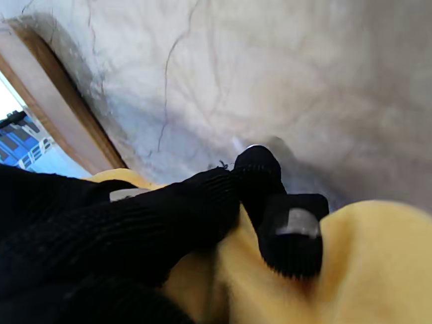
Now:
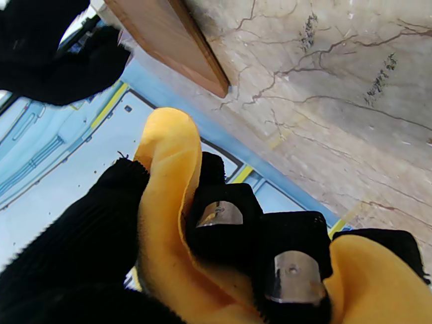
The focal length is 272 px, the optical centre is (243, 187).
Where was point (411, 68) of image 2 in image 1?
hidden
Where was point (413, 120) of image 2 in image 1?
hidden
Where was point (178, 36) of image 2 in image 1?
[93, 148]
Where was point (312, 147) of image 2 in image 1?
hidden
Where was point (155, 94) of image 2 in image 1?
hidden
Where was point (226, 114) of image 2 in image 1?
hidden
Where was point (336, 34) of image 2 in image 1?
hidden
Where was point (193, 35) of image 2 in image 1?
[106, 152]
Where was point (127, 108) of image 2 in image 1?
hidden
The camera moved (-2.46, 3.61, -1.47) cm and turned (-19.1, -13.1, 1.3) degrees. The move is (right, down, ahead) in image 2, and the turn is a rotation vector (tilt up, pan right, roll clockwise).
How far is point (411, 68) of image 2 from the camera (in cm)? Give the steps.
In image 1: hidden, so can't triangulate
Depth ≈ 13.4 cm
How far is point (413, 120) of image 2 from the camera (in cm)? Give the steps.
In image 1: hidden, so can't triangulate
Depth ≈ 16.1 cm
